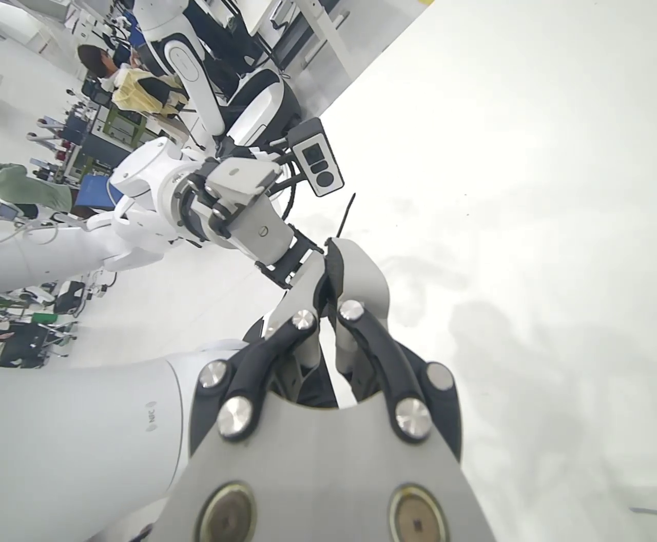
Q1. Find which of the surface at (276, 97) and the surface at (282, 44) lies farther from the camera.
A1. the surface at (282, 44)

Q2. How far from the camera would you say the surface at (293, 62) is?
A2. around 1.97m

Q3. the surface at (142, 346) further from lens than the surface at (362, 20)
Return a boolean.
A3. true

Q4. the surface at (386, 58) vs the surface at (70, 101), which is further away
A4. the surface at (70, 101)

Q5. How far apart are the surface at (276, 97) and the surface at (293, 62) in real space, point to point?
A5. around 0.84m

